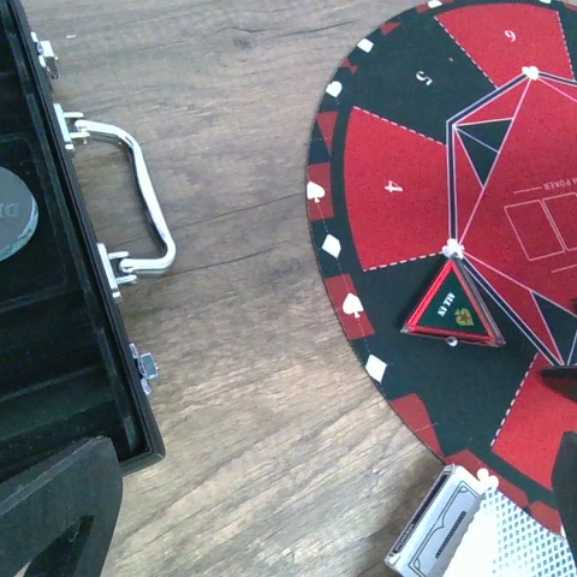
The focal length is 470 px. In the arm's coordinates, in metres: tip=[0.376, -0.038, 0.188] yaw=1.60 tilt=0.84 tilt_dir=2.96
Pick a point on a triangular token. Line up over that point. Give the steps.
Triangular token: pixel (453, 311)
Spot straight below the gripper: (265, 476)
Offset right in the picture ≈ 0.119 m
Offset up in the picture ≈ 0.100 m
Picture right, in the arm's axes = (cos(yaw), sin(yaw)) = (cos(1.60), sin(1.60)) = (-0.029, 1.000)
Picture up, in the arm's axes = (-sin(yaw), cos(yaw)) = (-1.000, -0.029)
Move = offset right * picture right + offset up * picture up = 0.119 * (-0.029, 1.000) + 0.100 * (-1.000, -0.029) = (-0.103, 0.116) m
Target = tip + move = (0.376, -0.038) + (-0.103, 0.116) = (0.273, 0.078) m
Distance to move = sqrt((-0.103)^2 + 0.116^2) = 0.155 m
Already lined up (within 0.02 m)? 0.155 >= 0.02, so no
